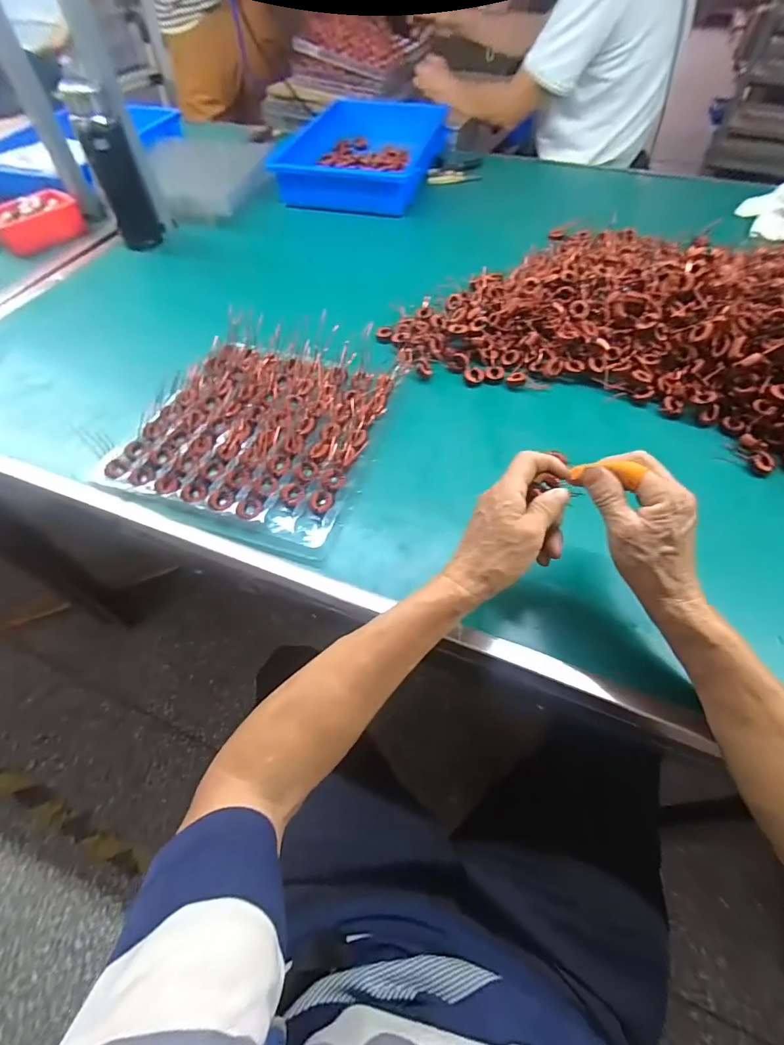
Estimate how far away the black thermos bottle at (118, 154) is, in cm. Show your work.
Endpoints: (75, 78), (152, 249)
Physical span ~ 32.7 cm
Span in pixels = sqrt((152 - 75)**2 + (249 - 78)**2) = 188 px
Focal length ~ 450 px
Depth = focal length * physical span / span in pixels = 450 * 32.7 / 188 = 78.3 cm
